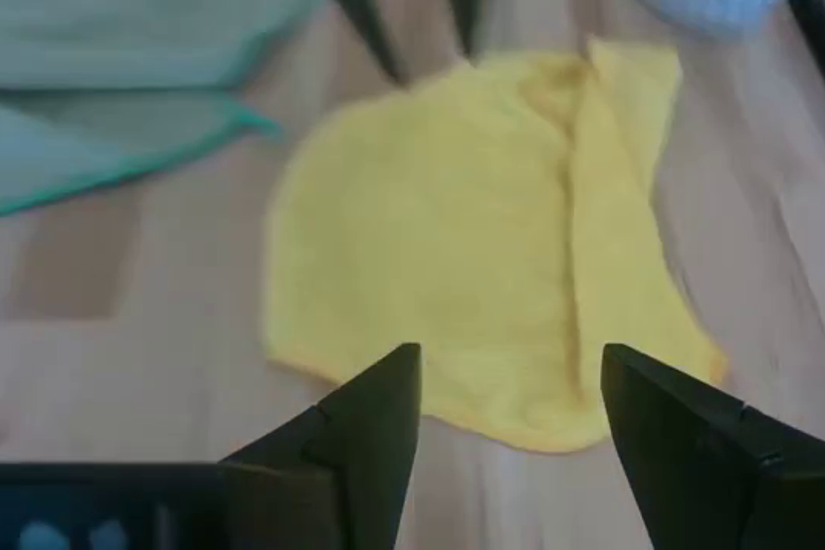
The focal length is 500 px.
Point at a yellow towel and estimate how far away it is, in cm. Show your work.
Pixel: (465, 242)
Opposite edges: (264, 294), (657, 234)
Apparent size = √((657 - 264)² + (294 - 234)²) = 398 px
Actual size ≈ 22.8 cm
Distance from the camera = focal length × actual size / apparent size = 500 × 22.8 / 398 = 28.6 cm
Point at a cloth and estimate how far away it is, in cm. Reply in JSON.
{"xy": [110, 71], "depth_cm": 27.1}
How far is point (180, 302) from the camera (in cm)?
23.5
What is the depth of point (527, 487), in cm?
23.4
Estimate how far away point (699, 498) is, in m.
0.069
